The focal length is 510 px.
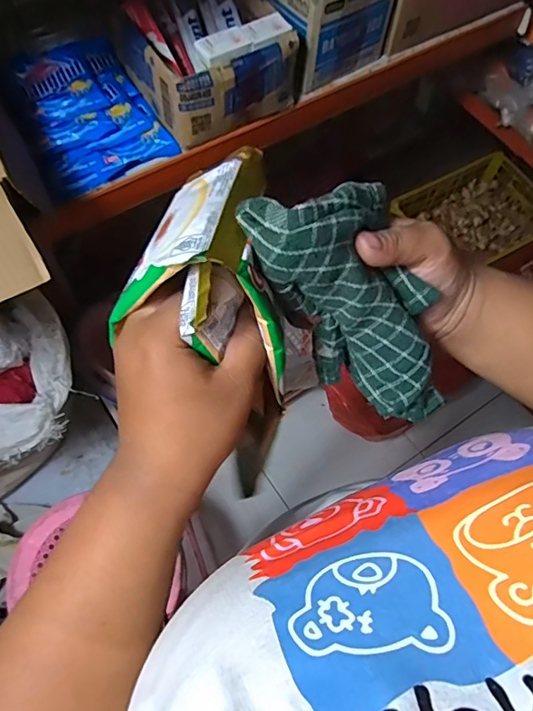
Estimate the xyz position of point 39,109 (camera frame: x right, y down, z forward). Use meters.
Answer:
(-0.286, -0.309, 0.669)

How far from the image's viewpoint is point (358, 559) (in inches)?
8.24

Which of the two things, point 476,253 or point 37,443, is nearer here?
point 37,443

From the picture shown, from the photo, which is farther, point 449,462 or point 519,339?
point 519,339

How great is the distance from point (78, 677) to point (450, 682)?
0.567 feet

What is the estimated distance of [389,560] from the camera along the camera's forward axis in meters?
0.205

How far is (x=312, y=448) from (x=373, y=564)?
117.5 cm

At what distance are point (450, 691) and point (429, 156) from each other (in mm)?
2155

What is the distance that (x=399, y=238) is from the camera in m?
0.269

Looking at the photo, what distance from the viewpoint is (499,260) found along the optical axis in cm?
172.4

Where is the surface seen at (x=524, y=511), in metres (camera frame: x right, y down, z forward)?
(0.107, 0.065, 0.206)

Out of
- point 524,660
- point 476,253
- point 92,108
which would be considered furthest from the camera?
point 476,253

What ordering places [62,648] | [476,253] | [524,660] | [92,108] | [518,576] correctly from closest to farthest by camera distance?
1. [524,660]
2. [518,576]
3. [62,648]
4. [92,108]
5. [476,253]

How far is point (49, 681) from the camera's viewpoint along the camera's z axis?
0.229 meters

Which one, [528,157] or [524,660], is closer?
[524,660]

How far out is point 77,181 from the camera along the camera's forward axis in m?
0.652

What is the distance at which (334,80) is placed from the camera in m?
0.776

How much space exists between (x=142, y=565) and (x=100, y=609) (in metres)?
0.028

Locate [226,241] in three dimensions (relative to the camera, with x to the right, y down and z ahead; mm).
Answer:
(-19, -54, 248)

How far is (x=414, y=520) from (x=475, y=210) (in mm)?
1662

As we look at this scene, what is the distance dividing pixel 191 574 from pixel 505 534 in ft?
3.659

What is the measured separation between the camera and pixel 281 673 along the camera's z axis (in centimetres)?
17.4

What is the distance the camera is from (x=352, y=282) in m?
0.264
